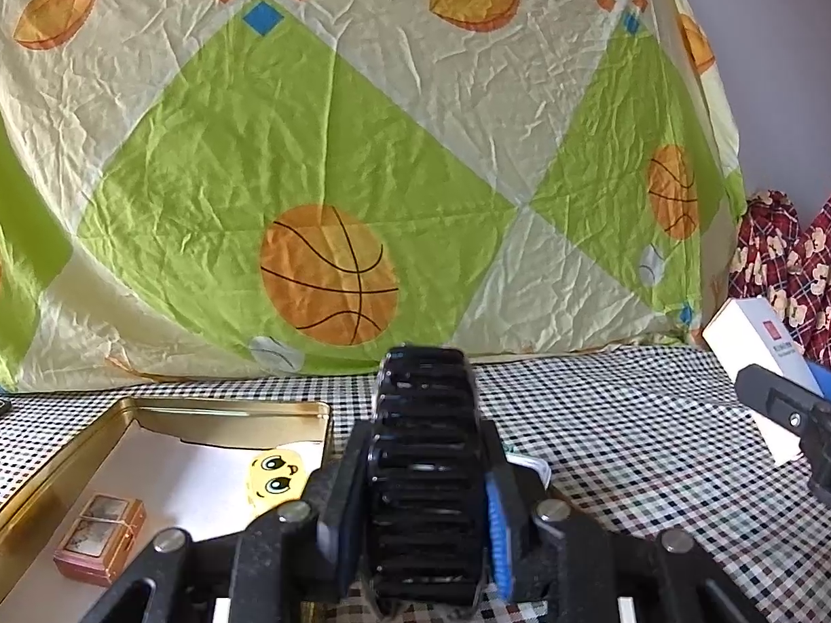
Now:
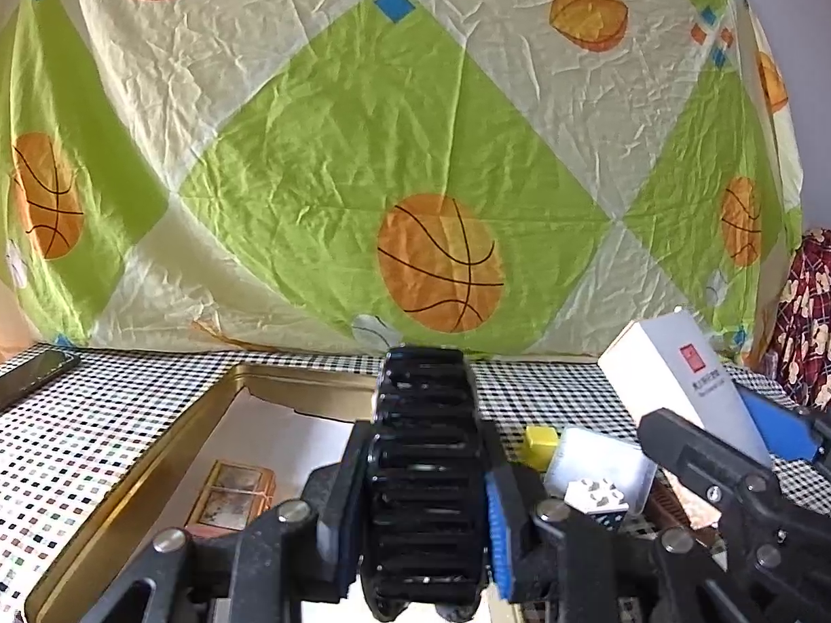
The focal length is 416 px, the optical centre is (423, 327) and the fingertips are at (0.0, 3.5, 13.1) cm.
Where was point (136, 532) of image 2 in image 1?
[27, 555]
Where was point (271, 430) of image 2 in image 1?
[158, 460]
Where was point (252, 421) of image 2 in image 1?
[140, 452]
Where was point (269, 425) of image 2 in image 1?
[156, 454]
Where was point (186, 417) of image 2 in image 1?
[68, 451]
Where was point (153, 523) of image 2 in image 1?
[43, 548]
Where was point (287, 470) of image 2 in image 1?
[163, 499]
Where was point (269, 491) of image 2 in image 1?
[134, 520]
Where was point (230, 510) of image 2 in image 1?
[93, 537]
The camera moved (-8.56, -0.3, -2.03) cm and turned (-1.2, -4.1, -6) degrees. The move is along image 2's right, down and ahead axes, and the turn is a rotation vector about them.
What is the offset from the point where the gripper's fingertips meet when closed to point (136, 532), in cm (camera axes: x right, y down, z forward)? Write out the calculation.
Match in image 1: (27, 555)
Lens distortion: too large to triangulate
Estimated depth: about 16.9 cm
Right of the camera: about -15.9 cm
Down from the camera: about 11.4 cm
From the fingertips = (right, down, depth) - fingertips = (-15.9, 11.4, 16.9) - (0.0, 3.5, 13.1) = (-15.9, 7.9, 3.8) cm
Would closing now pinch that exact spot? no
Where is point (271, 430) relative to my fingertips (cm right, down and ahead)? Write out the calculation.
Match in image 1: (158, 460)
Lens distortion: too large to triangulate
Estimated depth: about 31.1 cm
Right of the camera: about -12.1 cm
Down from the camera: about 8.3 cm
From the fingertips = (right, down, depth) - fingertips = (-12.1, 8.3, 31.1) - (0.0, 3.5, 13.1) = (-12.1, 4.8, 18.0) cm
Would closing now pinch that exact spot? no
